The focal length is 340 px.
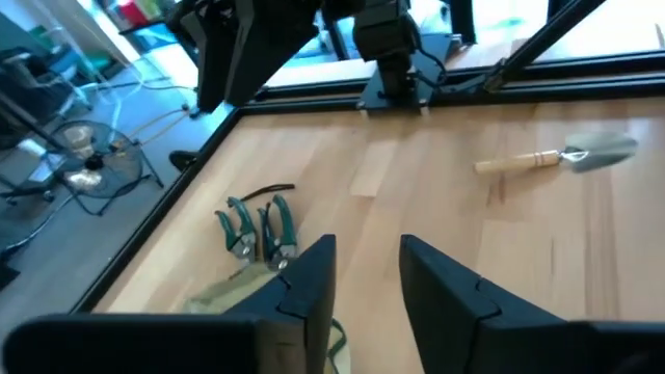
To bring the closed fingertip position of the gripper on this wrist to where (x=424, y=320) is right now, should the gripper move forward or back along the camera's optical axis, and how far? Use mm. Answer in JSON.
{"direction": "back", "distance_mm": 27}

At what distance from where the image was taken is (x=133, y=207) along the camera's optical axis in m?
2.276

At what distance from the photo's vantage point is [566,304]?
0.305 m

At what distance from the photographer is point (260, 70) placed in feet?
0.752

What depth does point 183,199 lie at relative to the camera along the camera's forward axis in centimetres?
62.2

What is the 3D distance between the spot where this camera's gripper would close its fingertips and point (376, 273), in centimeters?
29.6

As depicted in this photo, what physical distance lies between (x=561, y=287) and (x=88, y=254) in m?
2.516

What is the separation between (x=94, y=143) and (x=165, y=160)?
494 mm

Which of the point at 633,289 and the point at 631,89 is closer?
the point at 633,289

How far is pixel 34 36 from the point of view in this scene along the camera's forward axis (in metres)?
3.788

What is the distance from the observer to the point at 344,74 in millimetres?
686

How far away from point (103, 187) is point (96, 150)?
0.266 m

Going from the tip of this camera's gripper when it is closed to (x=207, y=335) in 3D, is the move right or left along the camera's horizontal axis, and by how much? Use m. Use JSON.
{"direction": "left", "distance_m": 0.024}

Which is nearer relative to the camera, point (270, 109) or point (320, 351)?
point (320, 351)

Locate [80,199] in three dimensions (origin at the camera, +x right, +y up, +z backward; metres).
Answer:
(-1.894, -0.070, -2.471)

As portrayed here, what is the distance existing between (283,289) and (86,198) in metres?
3.041

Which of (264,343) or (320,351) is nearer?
(264,343)

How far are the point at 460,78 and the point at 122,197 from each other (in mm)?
2562

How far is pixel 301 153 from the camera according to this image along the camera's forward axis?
58.9 cm

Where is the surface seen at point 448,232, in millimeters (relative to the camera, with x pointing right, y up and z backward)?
(132, -49, -393)

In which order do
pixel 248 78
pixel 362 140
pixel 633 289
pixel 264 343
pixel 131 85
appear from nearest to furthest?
pixel 264 343
pixel 248 78
pixel 633 289
pixel 362 140
pixel 131 85

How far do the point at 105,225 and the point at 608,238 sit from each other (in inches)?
103.96

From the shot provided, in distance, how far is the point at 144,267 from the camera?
1.755 ft

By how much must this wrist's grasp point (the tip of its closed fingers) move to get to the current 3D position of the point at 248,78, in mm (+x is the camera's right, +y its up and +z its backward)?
(-69, 95, -117)

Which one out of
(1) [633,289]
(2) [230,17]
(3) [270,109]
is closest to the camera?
(2) [230,17]

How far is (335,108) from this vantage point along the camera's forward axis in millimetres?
634

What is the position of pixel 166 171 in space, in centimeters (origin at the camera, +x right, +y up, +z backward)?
(-123.4, 13.6, -244.6)
